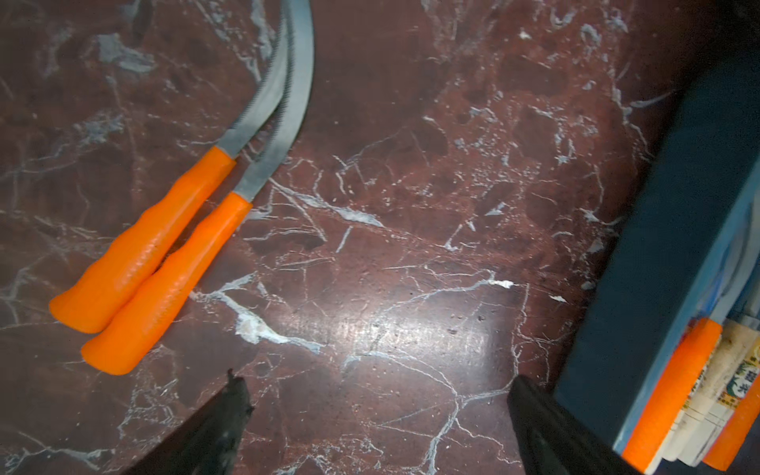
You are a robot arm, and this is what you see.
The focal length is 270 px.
Input: how far forward along the approach axis is the orange sickle handle at [690, 358] relative to the finger tips
Measure in millimetres. Just the number.
Output: 78
Input: how much to nudge the hand left or right for the orange sickle handle at [690, 358]
Measure in millimetres. Just the number. Positive means right.
Output: 235
